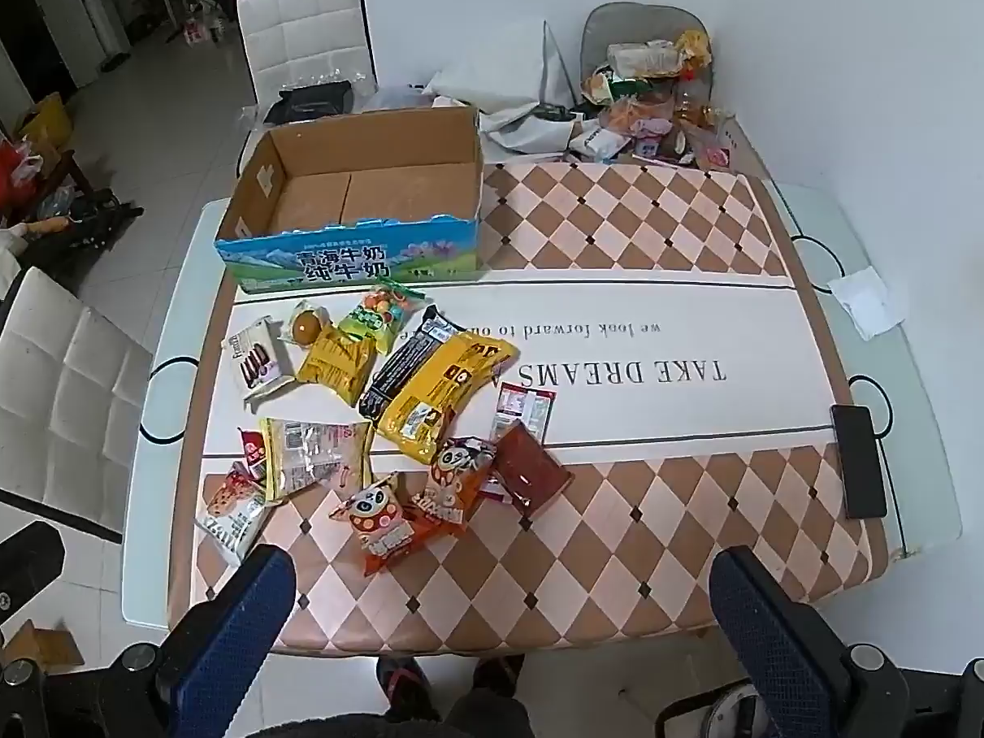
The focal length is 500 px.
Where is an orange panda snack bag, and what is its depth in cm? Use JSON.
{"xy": [389, 530], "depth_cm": 40.6}
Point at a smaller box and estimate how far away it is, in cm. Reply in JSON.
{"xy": [380, 193], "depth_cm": 63.8}
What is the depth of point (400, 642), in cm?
40.0
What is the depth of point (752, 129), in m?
1.034
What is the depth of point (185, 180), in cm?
181.1
